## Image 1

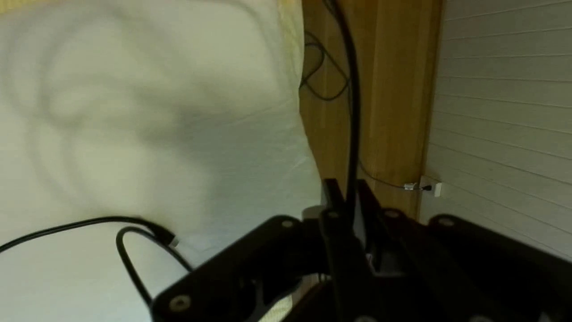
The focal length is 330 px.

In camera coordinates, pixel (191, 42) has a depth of 31 centimetres.
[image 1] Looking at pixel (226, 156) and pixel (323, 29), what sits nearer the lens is pixel (226, 156).
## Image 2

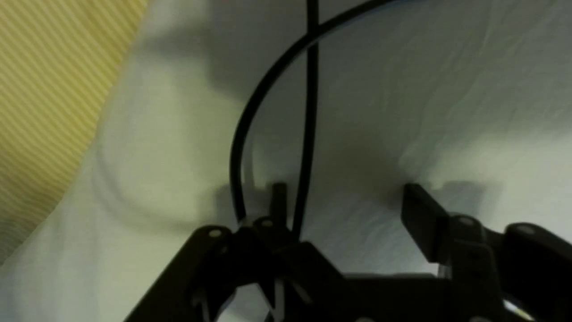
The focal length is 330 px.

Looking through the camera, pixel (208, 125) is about 16 centimetres away.
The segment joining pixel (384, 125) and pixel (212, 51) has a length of 8 centimetres.
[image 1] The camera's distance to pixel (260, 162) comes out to 35 centimetres.
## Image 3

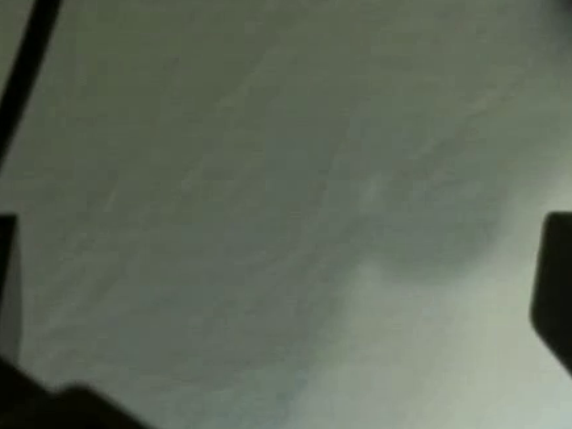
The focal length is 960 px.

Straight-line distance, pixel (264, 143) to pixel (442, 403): 10 centimetres.
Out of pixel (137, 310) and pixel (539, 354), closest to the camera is pixel (137, 310).
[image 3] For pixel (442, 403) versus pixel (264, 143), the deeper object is pixel (442, 403).
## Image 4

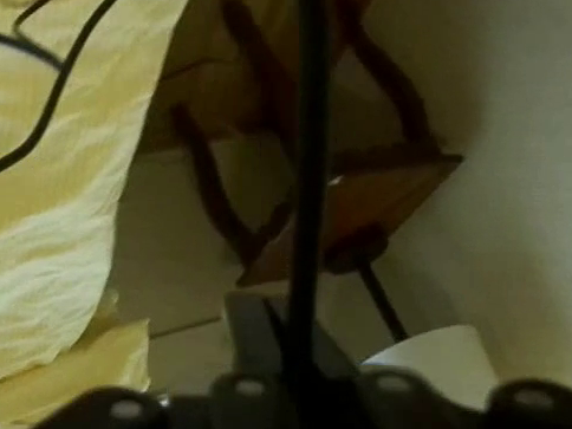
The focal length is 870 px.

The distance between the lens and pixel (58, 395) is 114 centimetres.
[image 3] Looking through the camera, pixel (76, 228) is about 22 centimetres away.
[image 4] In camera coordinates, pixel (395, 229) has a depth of 215 centimetres.
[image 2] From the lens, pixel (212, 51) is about 14 centimetres away.
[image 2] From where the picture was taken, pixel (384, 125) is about 15 centimetres away.
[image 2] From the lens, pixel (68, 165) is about 33 centimetres away.
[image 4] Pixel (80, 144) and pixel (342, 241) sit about 137 centimetres from each other.
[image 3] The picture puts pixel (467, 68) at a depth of 24 centimetres.
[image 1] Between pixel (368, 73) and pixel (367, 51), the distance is 9 centimetres.
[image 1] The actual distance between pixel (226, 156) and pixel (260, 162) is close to 4 centimetres.
